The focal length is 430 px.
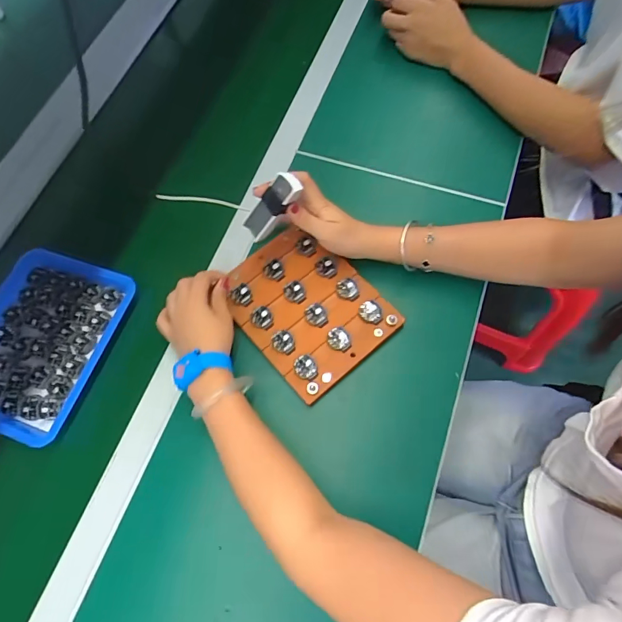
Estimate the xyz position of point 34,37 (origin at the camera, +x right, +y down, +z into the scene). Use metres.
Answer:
(-0.557, -0.550, 0.863)

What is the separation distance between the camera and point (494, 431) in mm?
549

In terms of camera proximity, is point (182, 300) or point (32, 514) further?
point (32, 514)

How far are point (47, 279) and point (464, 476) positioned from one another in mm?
610

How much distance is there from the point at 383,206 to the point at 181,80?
1080mm

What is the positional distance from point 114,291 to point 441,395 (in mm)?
423

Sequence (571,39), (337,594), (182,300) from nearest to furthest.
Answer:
(337,594) < (182,300) < (571,39)

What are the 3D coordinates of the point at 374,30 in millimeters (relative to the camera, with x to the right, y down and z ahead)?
(98, -433, 663)

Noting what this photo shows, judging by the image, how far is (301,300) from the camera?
51.2cm

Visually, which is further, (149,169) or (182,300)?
(149,169)

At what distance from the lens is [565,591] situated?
417mm

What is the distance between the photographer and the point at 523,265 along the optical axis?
461mm

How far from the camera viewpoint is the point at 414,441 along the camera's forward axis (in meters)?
0.491

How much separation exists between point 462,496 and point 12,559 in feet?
2.140

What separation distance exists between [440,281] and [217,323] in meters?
0.259

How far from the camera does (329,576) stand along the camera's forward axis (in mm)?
281

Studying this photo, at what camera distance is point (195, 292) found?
18.86 inches

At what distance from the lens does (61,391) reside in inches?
19.72

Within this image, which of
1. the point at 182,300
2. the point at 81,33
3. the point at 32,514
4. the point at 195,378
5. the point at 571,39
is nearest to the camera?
the point at 195,378

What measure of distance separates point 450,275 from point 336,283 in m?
0.134

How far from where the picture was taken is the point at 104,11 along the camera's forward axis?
4.222ft

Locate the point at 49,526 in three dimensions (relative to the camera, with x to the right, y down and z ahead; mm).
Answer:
(-408, 336, 670)
